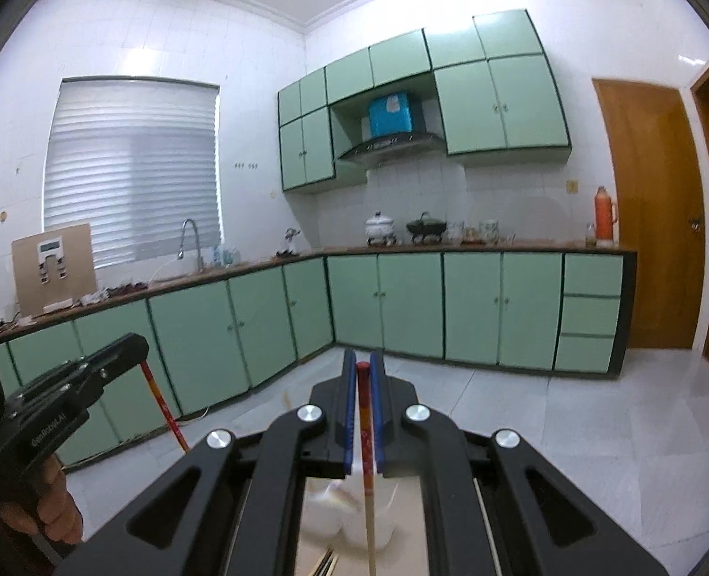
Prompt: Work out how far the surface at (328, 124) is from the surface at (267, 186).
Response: Just about 76.5 cm.

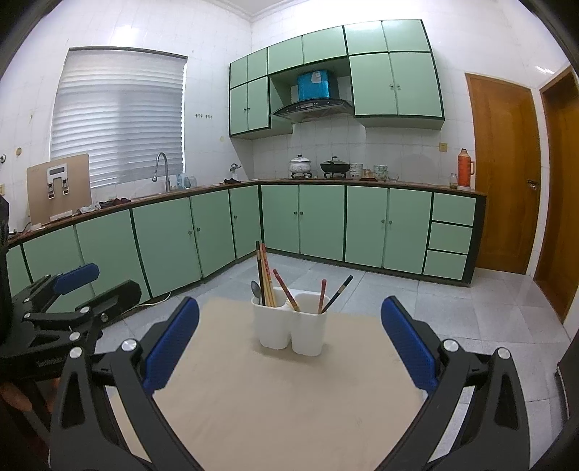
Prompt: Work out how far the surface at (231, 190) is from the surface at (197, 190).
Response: Just about 39.3 cm.

